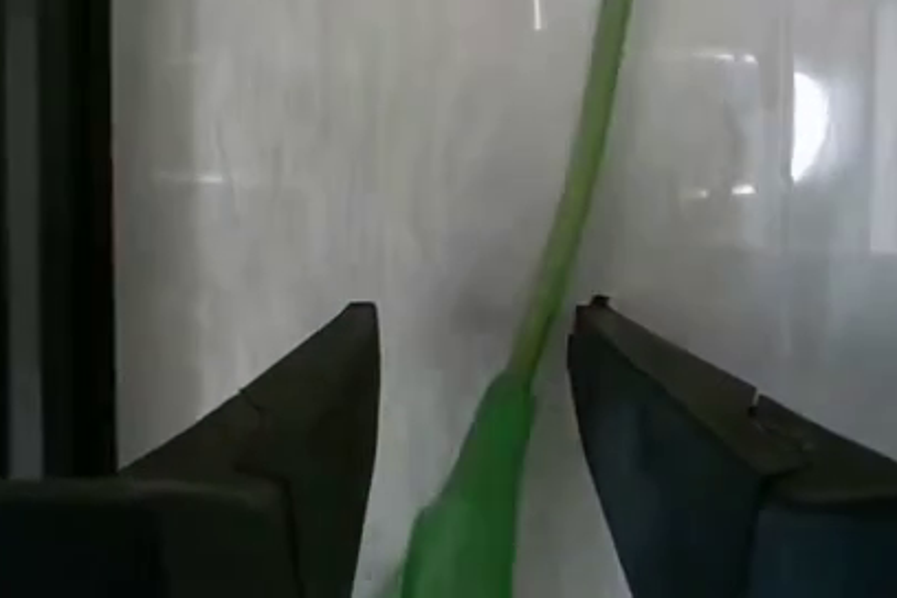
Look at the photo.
How far forward of the tool tip is the green flower stem seen at 581,181, along the tool axis? Say it as you would aloud.
=> One centimetre
If the end effector should aim straight at the green flower stem seen at 581,181, what in-plane move is needed? Say it as you would aloud.
=> Two centimetres right, two centimetres up
